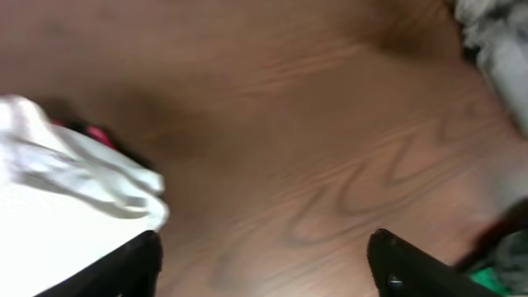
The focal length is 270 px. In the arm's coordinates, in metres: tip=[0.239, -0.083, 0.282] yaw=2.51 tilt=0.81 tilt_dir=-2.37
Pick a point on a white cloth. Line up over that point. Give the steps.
White cloth: at (79, 202)
Spot straight below the gripper: (228, 241)
Gap right in the image ≈ -0.144 m
Gap up in the image ≈ 0.033 m
Image right, in the arm's axes = (cos(yaw), sin(yaw)) = (cos(2.51), sin(2.51)) = (-0.807, 0.590)
Image up, in the arm's axes = (-sin(yaw), cos(yaw)) = (-0.590, -0.807)
Move = gap right * image right + gap up * image up = -0.144 * (-0.807, 0.590) + 0.033 * (-0.590, -0.807) = (0.097, -0.112) m
New position = tip + move = (0.239, -0.083) + (0.097, -0.112) = (0.336, -0.195) m
Length of the move = sqrt(0.097^2 + (-0.112)^2) = 0.148 m
Already lined up (within 0.02 m)? 0.148 >= 0.02, so no
